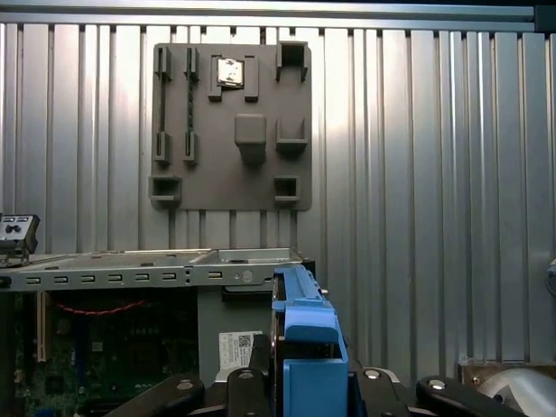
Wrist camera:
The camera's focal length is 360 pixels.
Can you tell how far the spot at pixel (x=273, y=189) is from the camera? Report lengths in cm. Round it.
46 cm
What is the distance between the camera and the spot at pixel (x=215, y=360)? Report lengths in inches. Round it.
12 in
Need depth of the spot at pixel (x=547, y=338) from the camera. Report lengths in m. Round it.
0.47 m
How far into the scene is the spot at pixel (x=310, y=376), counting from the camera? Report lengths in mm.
111 mm
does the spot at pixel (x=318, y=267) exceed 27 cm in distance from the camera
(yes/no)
Yes
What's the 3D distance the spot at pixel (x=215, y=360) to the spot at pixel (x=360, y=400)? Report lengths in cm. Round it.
24 cm
